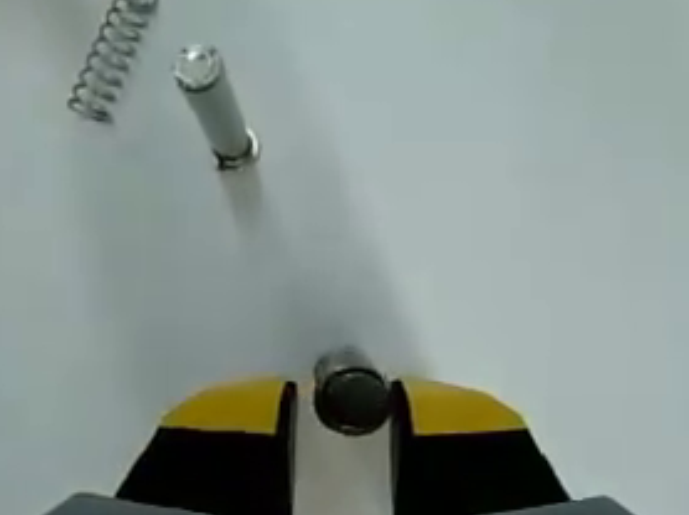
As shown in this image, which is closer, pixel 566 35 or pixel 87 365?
pixel 87 365

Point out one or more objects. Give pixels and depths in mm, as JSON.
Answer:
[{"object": "pin", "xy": [348, 394], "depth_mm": 127}]

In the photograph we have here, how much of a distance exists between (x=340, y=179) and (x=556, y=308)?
83mm

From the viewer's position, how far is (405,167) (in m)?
0.169

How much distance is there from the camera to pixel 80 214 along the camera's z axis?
0.524ft

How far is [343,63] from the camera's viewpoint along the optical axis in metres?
0.174

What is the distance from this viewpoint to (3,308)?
15.3 cm

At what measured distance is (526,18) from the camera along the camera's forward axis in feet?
0.597

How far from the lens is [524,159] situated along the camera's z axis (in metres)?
0.172

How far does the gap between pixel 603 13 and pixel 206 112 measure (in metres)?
0.171

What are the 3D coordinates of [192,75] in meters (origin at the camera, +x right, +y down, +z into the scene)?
(-0.034, -0.039, 0.107)

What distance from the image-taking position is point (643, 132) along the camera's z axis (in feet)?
0.582

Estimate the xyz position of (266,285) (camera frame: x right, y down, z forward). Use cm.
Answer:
(-2.4, 0.9, 16.0)

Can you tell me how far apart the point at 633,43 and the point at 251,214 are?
170 mm

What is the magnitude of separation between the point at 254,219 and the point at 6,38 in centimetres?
13.2

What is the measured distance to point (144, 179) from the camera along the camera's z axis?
163 mm

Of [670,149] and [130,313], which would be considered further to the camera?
[670,149]
